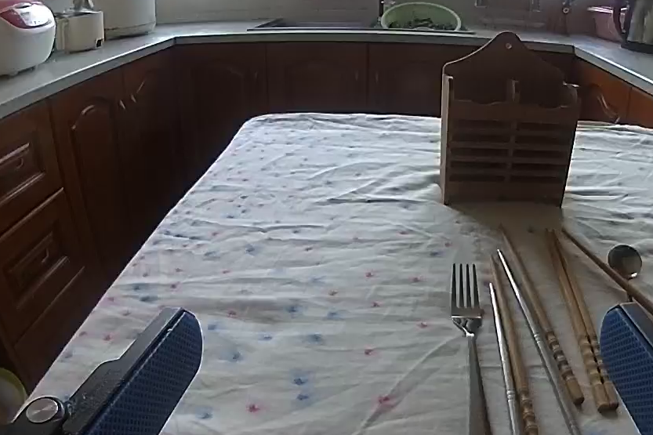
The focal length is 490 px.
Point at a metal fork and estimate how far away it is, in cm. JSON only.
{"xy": [466, 310], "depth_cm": 36.3}
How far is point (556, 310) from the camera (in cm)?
36.3
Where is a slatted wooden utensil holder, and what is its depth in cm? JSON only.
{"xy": [509, 109], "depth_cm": 50.0}
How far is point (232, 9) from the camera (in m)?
2.091
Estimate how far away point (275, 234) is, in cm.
46.0
